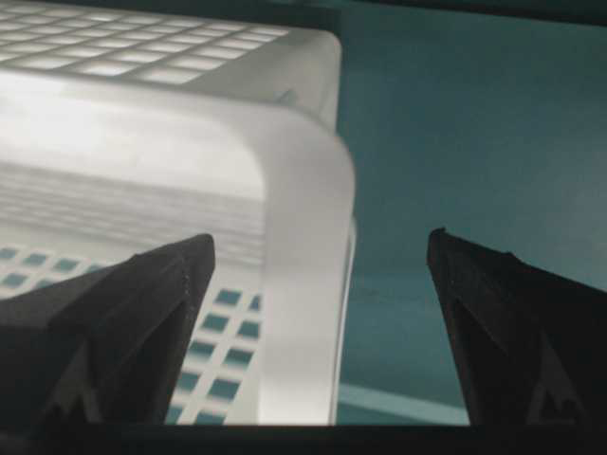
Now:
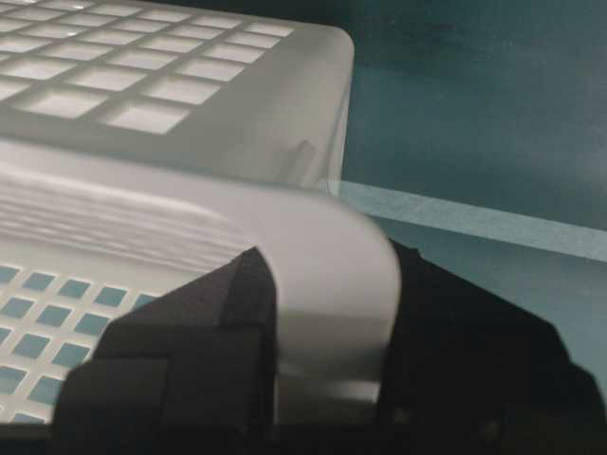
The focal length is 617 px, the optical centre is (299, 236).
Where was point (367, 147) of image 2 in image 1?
hidden
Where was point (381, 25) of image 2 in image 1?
hidden
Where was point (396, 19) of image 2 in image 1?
hidden
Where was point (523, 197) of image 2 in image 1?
[440, 392]
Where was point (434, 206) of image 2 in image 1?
[381, 395]
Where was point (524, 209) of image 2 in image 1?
[443, 399]
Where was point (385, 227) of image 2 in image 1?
[349, 407]
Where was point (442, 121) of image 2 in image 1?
[378, 346]
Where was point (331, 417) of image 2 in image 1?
out of view
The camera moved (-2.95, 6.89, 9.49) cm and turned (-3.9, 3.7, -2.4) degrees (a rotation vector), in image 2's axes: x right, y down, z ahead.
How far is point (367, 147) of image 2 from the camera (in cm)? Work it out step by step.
Match in image 1: hidden, so can't triangulate
Depth by eye ~ 20.7 cm
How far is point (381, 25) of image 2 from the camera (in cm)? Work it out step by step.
Match in image 1: hidden, so can't triangulate
Depth by eye ~ 18.4 cm
